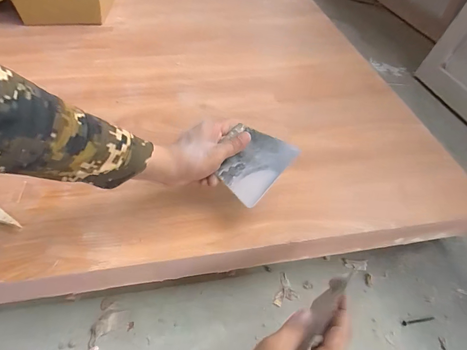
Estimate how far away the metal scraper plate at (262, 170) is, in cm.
43.0
